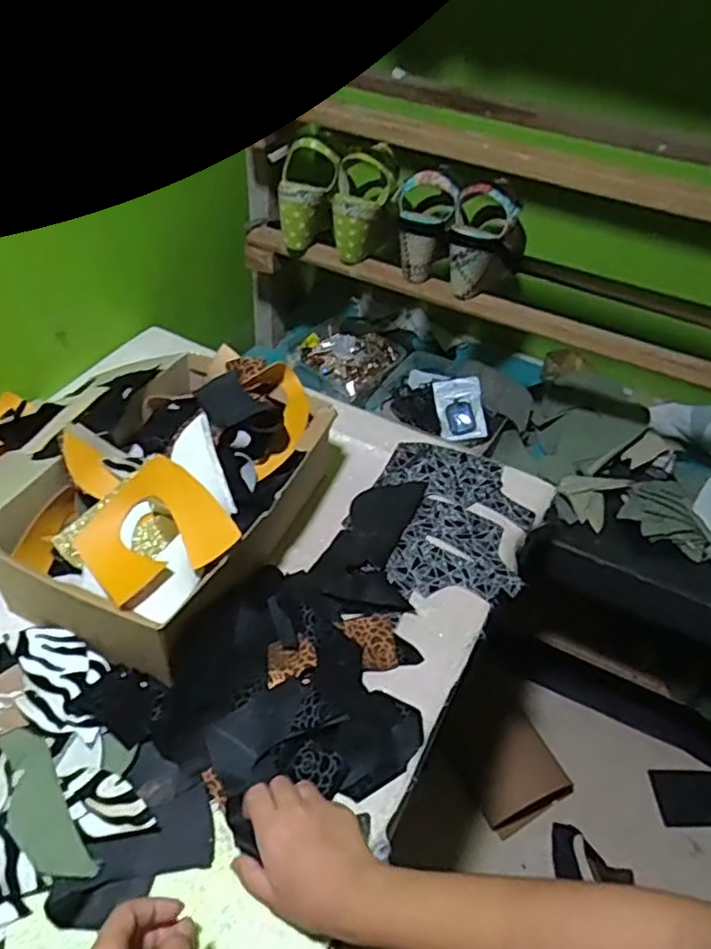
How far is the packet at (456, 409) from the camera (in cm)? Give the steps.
Edges: (455, 378), (465, 441)
True size ≈ 9.7 cm
Apparent size = √((465 − 455)² + (441 − 378)²) = 64 px
Focal length ≈ 660 px
Depth = focal length × true size ÷ apparent size = 660 × 9.7 ÷ 64 = 100.0 cm
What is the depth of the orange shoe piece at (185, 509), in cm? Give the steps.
Edges: (98, 584), (207, 490)
True size ≈ 12.9 cm
Apparent size = √((207 − 98)² + (584 − 490)²) = 144 px
Depth = focal length × true size ÷ apparent size = 660 × 12.9 ÷ 144 = 59.1 cm
